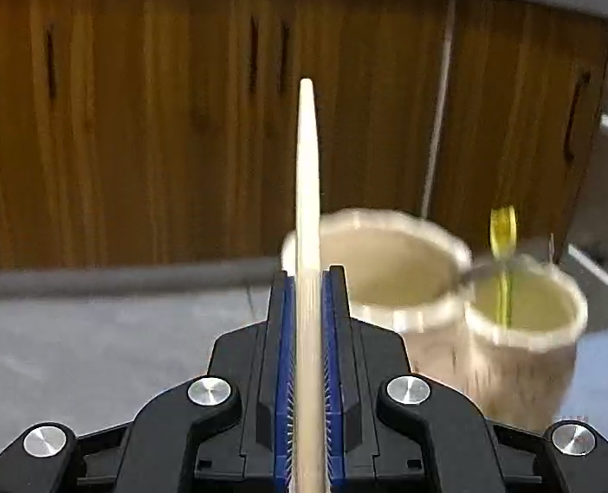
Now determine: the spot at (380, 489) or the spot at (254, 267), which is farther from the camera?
the spot at (254, 267)
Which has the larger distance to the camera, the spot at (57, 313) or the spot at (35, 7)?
the spot at (57, 313)
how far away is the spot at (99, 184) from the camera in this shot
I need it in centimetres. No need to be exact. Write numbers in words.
one hundred five centimetres
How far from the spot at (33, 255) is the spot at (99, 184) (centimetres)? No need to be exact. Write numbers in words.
twenty-four centimetres
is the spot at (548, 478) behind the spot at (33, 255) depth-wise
no
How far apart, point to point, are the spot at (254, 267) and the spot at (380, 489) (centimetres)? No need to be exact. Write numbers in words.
one hundred nineteen centimetres
